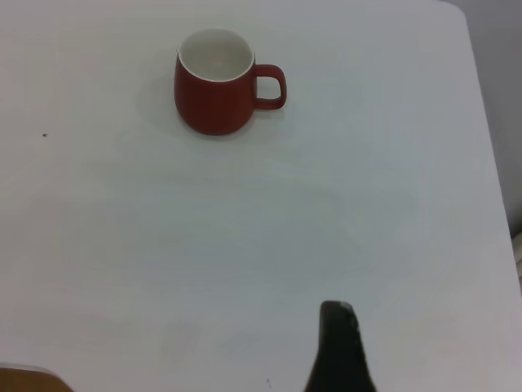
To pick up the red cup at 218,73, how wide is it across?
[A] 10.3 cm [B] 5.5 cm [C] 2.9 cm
[A] 10.3 cm
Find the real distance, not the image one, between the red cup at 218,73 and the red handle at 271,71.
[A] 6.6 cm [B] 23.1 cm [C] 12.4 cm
[A] 6.6 cm
